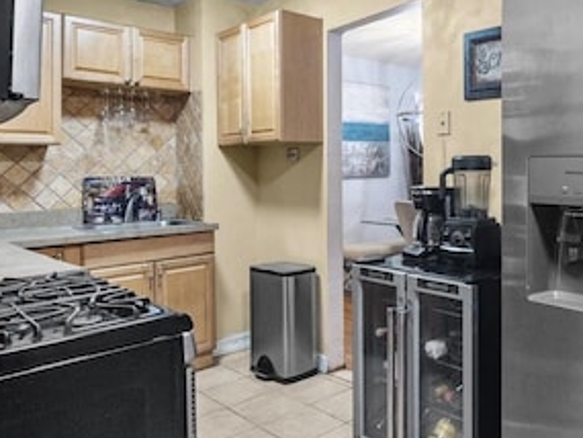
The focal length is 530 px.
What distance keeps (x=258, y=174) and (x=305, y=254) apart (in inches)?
33.2

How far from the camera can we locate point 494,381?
196cm

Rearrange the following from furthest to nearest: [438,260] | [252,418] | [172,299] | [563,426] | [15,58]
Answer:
[172,299]
[252,418]
[438,260]
[563,426]
[15,58]

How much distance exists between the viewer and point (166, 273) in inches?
143

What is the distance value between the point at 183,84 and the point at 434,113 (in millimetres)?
2090

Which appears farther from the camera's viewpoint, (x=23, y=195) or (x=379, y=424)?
(x=23, y=195)

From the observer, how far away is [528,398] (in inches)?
56.1

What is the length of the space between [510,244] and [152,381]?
0.97m

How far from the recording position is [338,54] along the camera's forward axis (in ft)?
11.5

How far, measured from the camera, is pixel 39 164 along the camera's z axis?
386 centimetres

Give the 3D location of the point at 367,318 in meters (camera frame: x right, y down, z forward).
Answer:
(0.37, 0.45, 2.48)

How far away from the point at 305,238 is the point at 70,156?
172 centimetres

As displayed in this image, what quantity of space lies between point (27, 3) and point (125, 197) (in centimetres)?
300

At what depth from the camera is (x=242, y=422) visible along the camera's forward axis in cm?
304

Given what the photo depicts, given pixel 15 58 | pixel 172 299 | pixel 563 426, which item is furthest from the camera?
pixel 172 299

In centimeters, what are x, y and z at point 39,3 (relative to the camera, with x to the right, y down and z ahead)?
(-48, -43, 110)

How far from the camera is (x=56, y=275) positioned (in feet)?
6.21

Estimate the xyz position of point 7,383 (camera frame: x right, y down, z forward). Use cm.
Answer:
(-50, 29, 109)

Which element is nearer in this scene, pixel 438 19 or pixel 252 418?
pixel 438 19

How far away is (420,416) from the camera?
2.22m

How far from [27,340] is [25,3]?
0.65 meters

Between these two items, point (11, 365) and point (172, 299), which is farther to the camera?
point (172, 299)

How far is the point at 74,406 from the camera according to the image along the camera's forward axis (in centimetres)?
116
